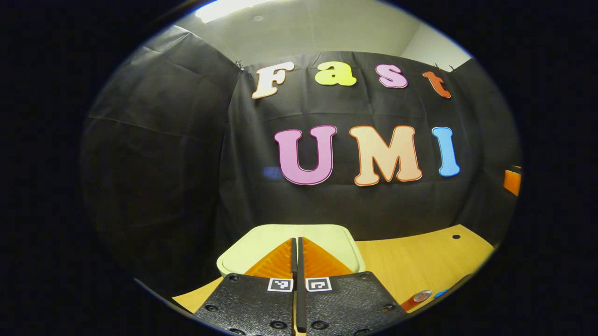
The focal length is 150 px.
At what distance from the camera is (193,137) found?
1.761 feet

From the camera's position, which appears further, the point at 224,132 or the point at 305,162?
the point at 224,132

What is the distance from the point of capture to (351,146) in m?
0.625

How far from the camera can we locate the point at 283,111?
713 millimetres

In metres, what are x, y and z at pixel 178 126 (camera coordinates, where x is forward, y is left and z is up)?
(0.439, 0.493, 0.203)

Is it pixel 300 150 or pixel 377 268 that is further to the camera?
pixel 300 150

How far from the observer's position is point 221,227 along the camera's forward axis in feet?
2.442

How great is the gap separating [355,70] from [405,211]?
2.901 feet

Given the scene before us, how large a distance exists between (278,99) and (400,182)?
775 millimetres

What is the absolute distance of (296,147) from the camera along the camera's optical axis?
0.695m

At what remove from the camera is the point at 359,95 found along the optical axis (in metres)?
0.618

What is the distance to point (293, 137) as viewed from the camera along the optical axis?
0.696 m

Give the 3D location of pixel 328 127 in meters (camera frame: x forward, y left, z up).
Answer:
(0.642, -0.136, 0.220)

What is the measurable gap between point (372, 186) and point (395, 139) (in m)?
0.271

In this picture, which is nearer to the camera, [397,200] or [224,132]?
[397,200]

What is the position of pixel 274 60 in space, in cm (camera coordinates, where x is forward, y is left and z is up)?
(74.7, 16.9, 85.4)

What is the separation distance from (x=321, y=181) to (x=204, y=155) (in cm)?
58.4

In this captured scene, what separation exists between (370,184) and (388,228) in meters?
0.282

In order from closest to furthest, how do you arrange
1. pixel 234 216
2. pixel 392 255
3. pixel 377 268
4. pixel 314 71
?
pixel 377 268
pixel 392 255
pixel 314 71
pixel 234 216

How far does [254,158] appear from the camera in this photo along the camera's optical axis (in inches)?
30.44

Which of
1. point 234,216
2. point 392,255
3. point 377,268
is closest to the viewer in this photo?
point 377,268

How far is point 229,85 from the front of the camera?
28.70 inches

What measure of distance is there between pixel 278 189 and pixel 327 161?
0.287 m
